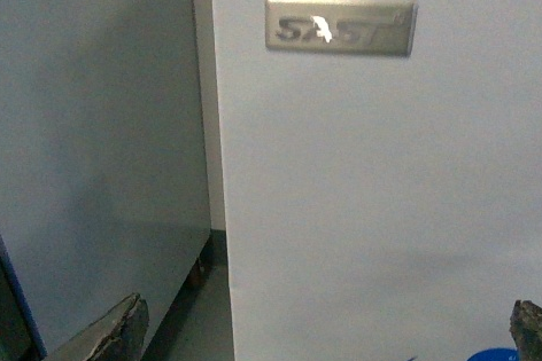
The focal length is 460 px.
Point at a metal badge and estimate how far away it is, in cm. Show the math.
Position in the image: (302, 22)
Edges: (266, 22), (414, 28)
Size in pixels = √((414 − 266)² + (28 − 22)²) = 148 px
True size ≈ 7.2 cm
Distance = focal length × true size ÷ size in pixels = 460 × 7.2 ÷ 148 = 22.4 cm
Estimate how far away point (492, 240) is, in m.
0.271
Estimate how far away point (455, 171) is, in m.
0.251
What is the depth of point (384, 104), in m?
0.239
